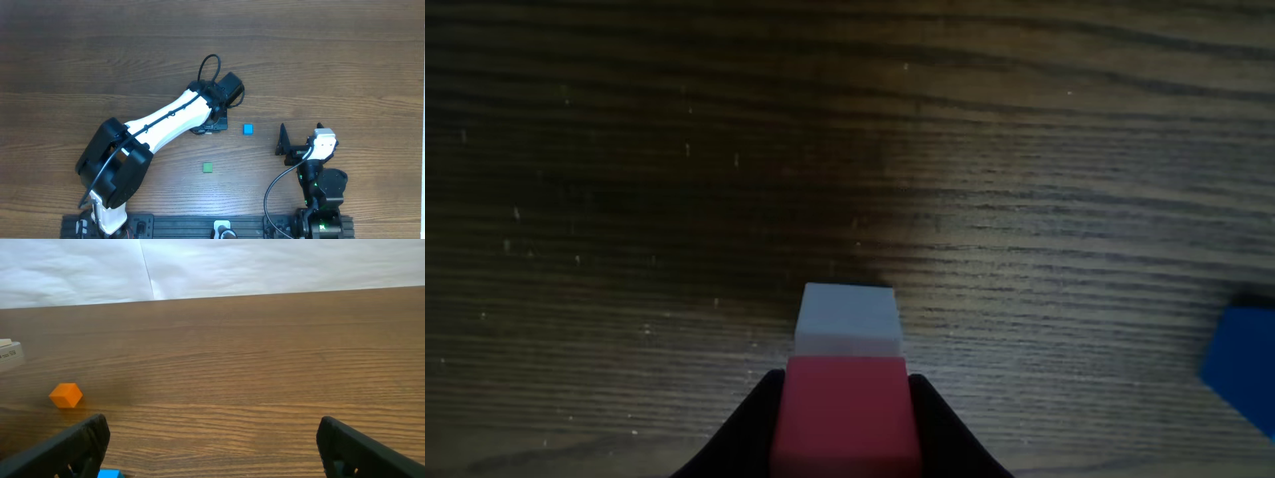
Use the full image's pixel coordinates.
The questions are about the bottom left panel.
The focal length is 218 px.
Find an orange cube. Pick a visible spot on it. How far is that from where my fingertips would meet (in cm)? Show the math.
Where the fingertips would meet: at (212, 427), depth ≈ 9.9 cm
Orange cube: at (65, 395), depth ≈ 30.8 cm
Forward = object depth - fingertip depth = 30.8 - 9.9 = 20.9 cm
Right of the fingertips ≈ -20.9 cm
Down from the fingertips ≈ 1.9 cm
Distance = √(forward² + right² + down²) = √(20.9² + (-20.9)² + 1.9²) = 29.6 cm
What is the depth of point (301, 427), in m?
0.262
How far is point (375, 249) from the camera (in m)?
0.509
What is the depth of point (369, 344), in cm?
37.7
